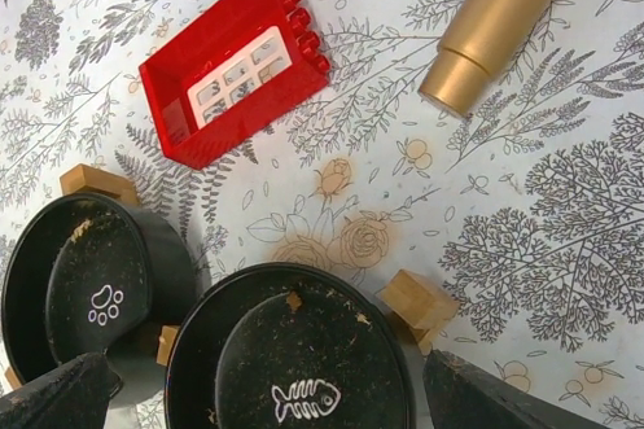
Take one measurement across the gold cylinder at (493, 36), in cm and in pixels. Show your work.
Actual size ≈ 3.0 cm
Endpoints: (458, 13), (516, 51)
Size in pixels = sqrt((516 - 458)^2 + (51 - 13)^2) = 69 px
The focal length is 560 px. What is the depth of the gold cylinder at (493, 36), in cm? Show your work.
Distance = focal length * actual size / size in pixels = 560 * 3.0 / 69 = 24.3 cm
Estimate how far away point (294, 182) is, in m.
0.313
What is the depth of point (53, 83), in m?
0.431
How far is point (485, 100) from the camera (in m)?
0.262
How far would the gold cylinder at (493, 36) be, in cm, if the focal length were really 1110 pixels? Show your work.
Distance = focal length * actual size / size in pixels = 1110 * 3.0 / 69 = 48.3 cm
